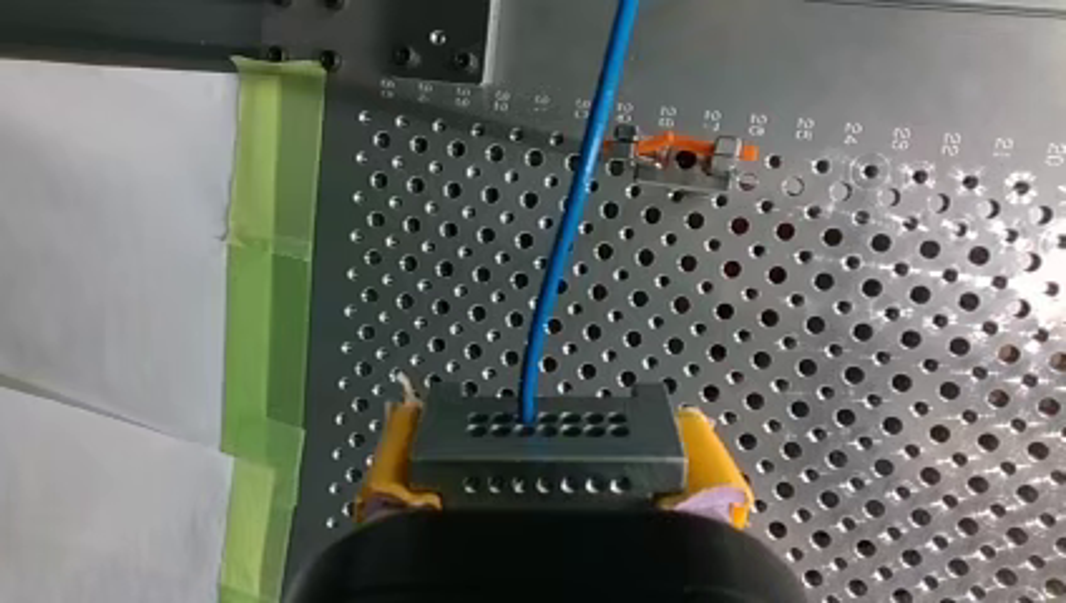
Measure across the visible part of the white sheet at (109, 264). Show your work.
Real size ≈ 19.8 cm
Endpoints: (103, 410), (119, 69)
Size in the image = √((119 − 103)² + (410 − 69)²) = 341 px
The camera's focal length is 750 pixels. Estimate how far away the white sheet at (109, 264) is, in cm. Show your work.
Distance from the camera = focal length × real size / size in the image = 750 × 19.8 / 341 = 43.5 cm
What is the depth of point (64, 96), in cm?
43.0
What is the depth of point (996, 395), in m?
0.334
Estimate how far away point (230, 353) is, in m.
0.425
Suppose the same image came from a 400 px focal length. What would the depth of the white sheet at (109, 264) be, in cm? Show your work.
Distance from the camera = focal length × real size / size in the image = 400 × 19.8 / 341 = 23.2 cm
